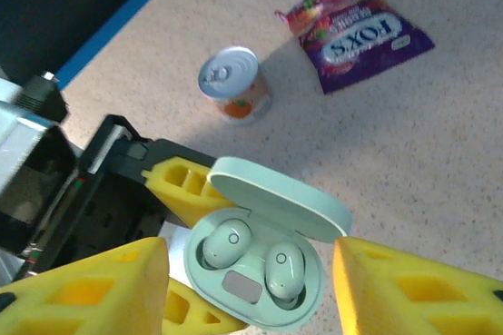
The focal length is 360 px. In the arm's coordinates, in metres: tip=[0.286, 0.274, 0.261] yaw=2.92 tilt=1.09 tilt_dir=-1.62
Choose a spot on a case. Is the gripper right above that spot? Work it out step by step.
Case: pixel (246, 290)
Going straight down, the gripper lands at: (291, 287)
Gap right in the picture ≈ -0.018 m
Gap up in the picture ≈ 0.000 m
Picture right, in the arm's axes = (cos(yaw), sin(yaw)) = (cos(2.92), sin(2.92)) = (-0.976, 0.220)
Picture up, in the arm's axes = (-sin(yaw), cos(yaw)) = (-0.220, -0.976)
Move = gap right × picture right + gap up × picture up = -0.018 × (-0.976, 0.220) + 0.000 × (-0.220, -0.976) = (0.018, -0.004) m
Goal = tip + move = (0.286, 0.274) + (0.018, -0.004) = (0.304, 0.270) m
Distance to move = √(0.018² + (-0.004)²) = 0.018 m
Lined up (within 0.02 m)? 0.018 < 0.02, so yes
